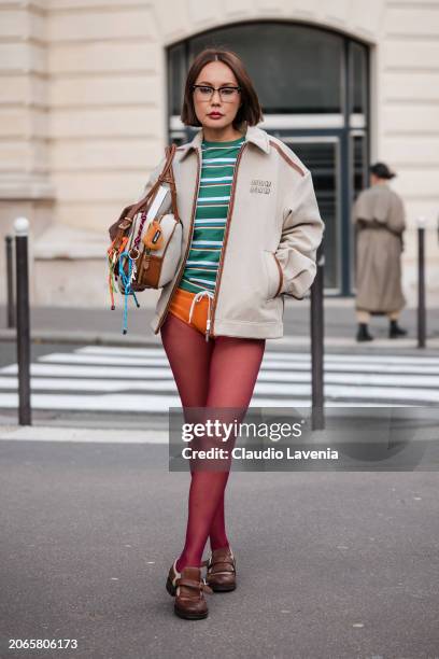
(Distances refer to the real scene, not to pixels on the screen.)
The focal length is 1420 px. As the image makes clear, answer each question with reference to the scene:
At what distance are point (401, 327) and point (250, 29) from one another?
5.52 m

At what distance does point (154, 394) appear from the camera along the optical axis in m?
10.2

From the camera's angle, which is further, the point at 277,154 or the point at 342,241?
the point at 342,241

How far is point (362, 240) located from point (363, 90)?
515 centimetres

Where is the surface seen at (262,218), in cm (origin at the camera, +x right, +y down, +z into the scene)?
(14, -36, 461)

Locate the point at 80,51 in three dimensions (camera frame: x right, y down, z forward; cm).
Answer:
(-184, -368, 1883)

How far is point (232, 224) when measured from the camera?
459 cm

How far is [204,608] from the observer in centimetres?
452

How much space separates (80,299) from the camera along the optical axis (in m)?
18.6

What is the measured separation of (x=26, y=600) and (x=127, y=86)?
47.9ft

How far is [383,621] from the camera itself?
4.45 metres

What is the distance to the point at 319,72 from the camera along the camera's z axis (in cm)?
1886

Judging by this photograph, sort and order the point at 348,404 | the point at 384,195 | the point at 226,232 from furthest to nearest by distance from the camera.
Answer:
the point at 384,195 → the point at 348,404 → the point at 226,232

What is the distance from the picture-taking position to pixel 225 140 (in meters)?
4.70

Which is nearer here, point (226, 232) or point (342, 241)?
point (226, 232)

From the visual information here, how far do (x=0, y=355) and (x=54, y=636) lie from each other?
28.7 feet

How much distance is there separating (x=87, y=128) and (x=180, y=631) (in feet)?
49.5

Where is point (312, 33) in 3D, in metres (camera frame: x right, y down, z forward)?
(1.23, -3.89, 18.75)

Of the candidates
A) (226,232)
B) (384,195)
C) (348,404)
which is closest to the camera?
(226,232)

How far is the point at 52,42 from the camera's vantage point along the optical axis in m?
18.9

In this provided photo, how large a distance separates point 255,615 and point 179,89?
1511 centimetres

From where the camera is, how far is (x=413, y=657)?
13.5ft

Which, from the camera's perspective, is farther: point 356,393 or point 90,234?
point 90,234
